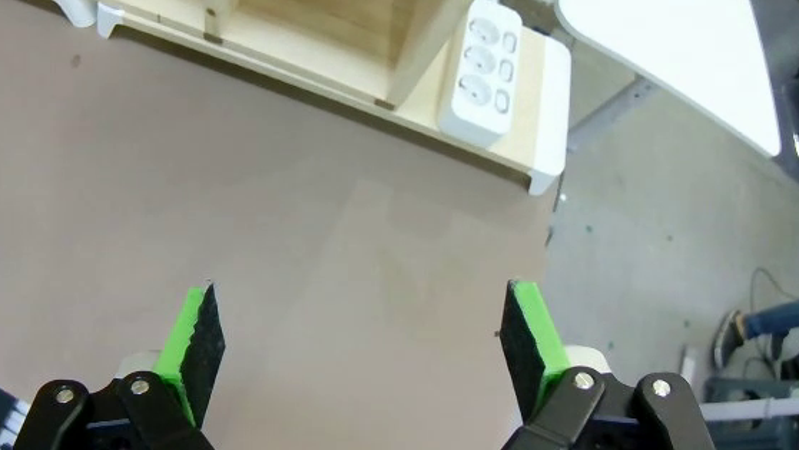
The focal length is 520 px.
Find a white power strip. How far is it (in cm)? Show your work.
Pixel: (480, 86)
Edge pixels: (448, 66), (516, 77)
Size in pixels = sqrt((516 - 448)^2 + (77 - 66)^2) = 69 px
Real size ≈ 7.7 cm
Depth = focal length * real size / size in pixels = 520 * 7.7 / 69 = 58.0 cm
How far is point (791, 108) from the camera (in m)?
2.386
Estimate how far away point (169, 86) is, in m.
0.545
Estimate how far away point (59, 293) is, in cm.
43.7
